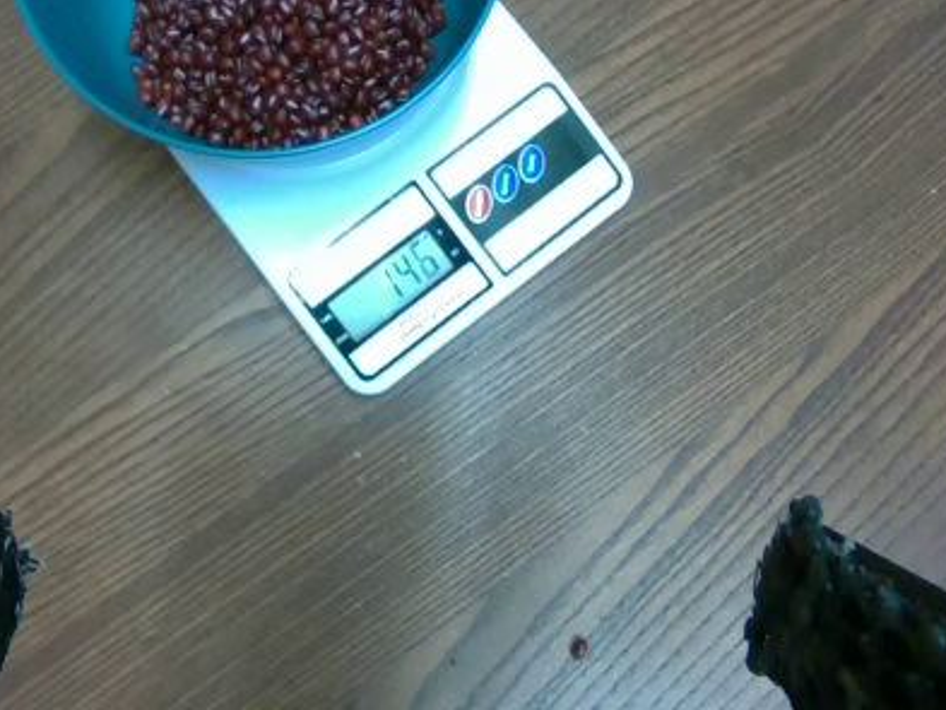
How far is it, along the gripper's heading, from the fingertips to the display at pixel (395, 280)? 22.6 centimetres
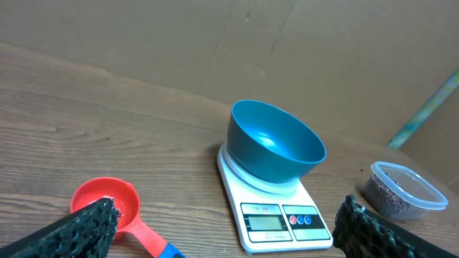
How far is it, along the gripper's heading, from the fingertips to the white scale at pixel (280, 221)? 16.9 centimetres
